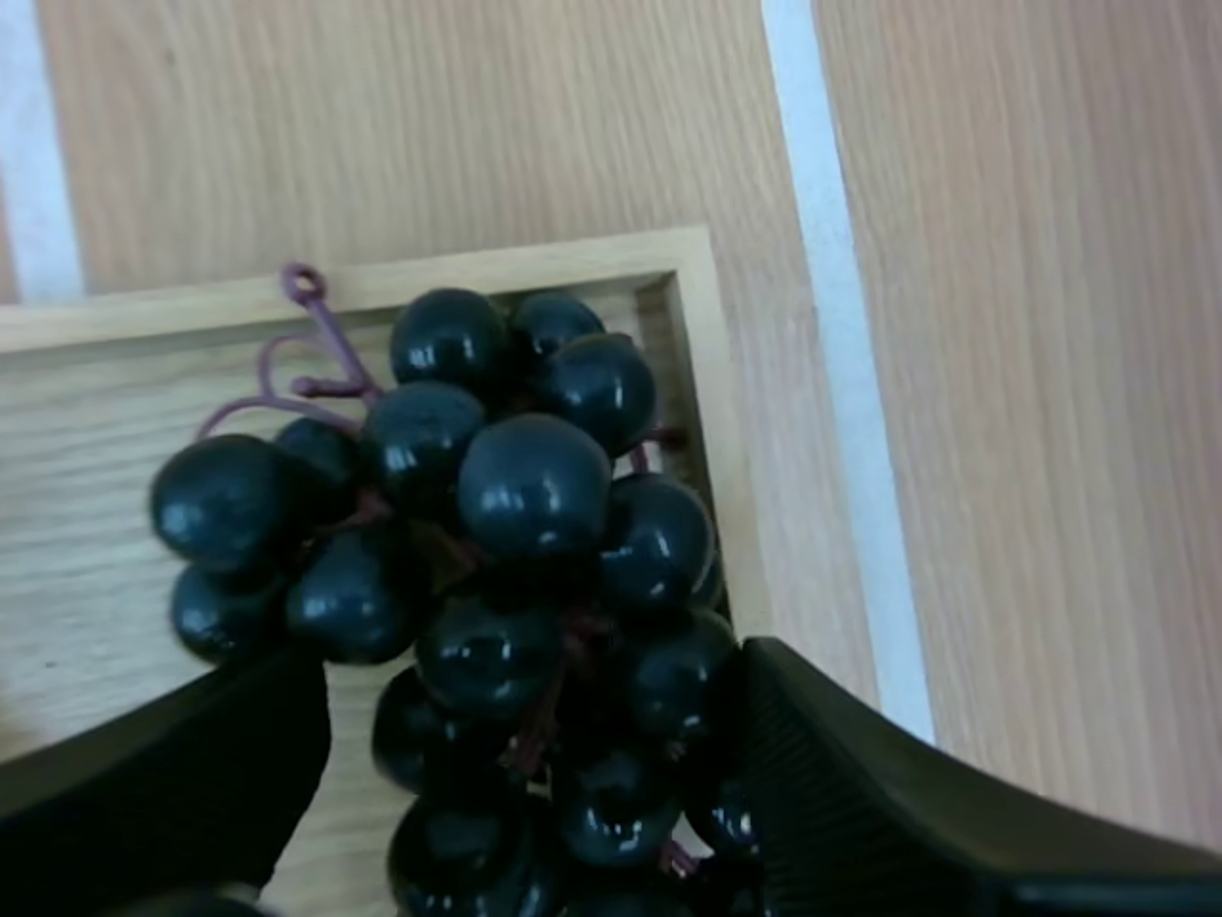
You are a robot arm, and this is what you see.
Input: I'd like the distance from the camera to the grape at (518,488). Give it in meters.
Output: Estimated at 0.09 m.
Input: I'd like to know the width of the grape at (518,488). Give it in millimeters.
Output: Something like 20 mm.
